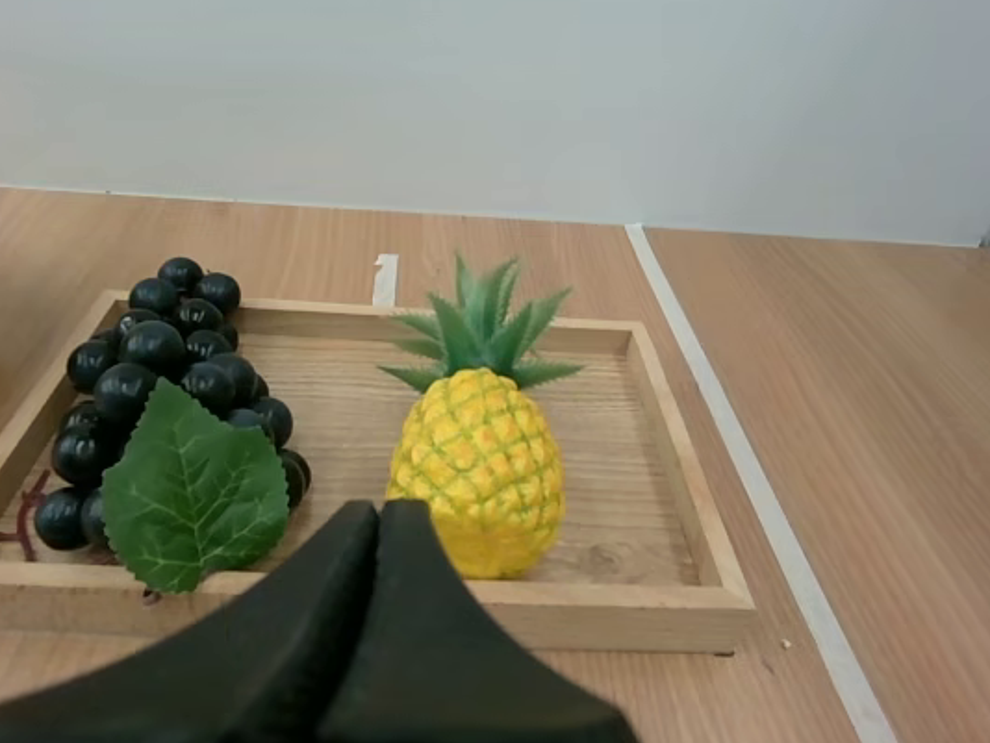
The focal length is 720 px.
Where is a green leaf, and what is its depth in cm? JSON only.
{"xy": [197, 490], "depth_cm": 21.7}
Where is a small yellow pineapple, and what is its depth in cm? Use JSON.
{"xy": [477, 464], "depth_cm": 21.3}
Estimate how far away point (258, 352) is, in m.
0.335
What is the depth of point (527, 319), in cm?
28.3
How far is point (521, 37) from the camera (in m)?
0.424
